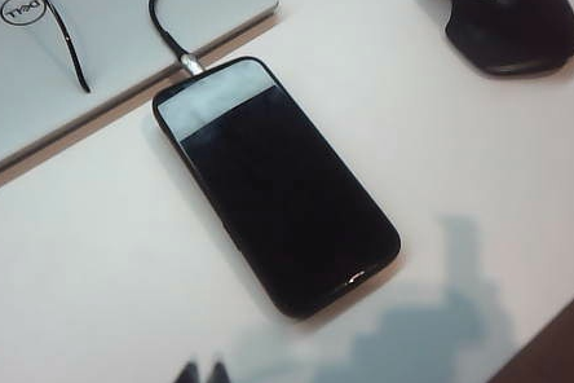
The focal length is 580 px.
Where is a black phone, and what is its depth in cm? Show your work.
Location: (274, 180)
Endpoints: (218, 215), (327, 142)
Span in the image = √((327 − 218)² + (215 − 142)²) = 131 px
True span ≈ 8.1 cm
Depth = focal length × true span ÷ span in the image = 580 × 8.1 ÷ 131 = 35.9 cm
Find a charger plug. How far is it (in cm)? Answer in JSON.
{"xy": [194, 65], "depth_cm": 38.4}
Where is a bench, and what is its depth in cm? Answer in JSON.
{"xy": [511, 163], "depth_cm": 36.9}
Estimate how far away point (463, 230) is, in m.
0.34
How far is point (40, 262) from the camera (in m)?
0.33
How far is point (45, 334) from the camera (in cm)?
30.4
